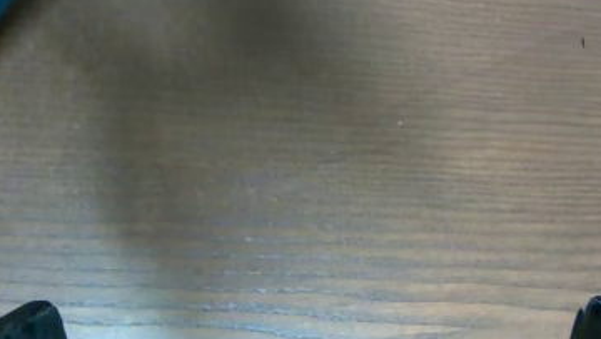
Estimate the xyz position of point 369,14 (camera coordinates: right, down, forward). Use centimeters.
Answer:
(3.4, -7.7, 26.4)

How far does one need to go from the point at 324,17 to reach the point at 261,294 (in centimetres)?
13.3

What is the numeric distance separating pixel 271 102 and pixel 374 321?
4.34 inches

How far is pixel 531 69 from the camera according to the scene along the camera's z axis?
0.277m

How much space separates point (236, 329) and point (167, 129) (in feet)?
0.301

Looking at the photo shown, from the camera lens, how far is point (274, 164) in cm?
24.8

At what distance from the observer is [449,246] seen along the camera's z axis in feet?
0.849

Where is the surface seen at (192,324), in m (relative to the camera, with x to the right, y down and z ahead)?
(-0.045, 0.065, 0.235)

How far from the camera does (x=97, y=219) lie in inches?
9.18

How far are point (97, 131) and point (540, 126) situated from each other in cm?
21.5

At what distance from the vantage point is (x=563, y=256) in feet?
0.881

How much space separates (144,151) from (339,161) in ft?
0.288

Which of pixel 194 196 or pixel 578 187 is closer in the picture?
pixel 194 196

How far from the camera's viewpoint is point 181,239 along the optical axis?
23.8 cm

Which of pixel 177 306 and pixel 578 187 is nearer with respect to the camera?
pixel 177 306

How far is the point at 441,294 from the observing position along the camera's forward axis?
25.6 centimetres

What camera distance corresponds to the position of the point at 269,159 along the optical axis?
24.8cm

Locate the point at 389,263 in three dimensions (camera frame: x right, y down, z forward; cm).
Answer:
(4.1, 4.3, 25.3)

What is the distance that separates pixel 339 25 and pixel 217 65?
0.063m

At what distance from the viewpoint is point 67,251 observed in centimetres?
23.0
